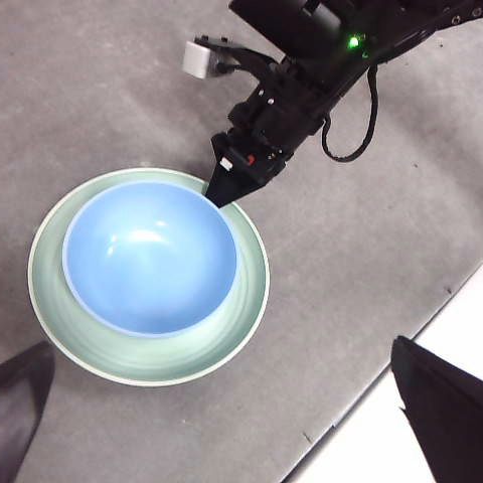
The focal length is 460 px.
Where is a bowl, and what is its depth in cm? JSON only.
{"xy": [151, 256], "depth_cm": 40.3}
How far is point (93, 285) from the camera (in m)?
0.362
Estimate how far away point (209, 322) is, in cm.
36.0
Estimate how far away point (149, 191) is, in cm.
38.5
